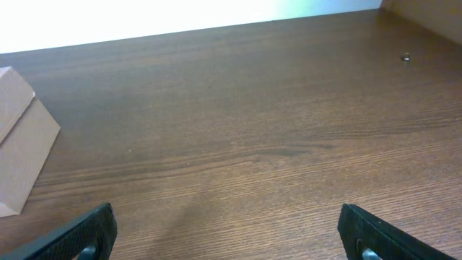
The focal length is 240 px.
From the jaws, how far left or right is the cardboard container at [29, 127]? 24.2 cm left
How far does the TCP still need to travel forward to reach the level of the cardboard container at [29, 127]? 18.2 cm
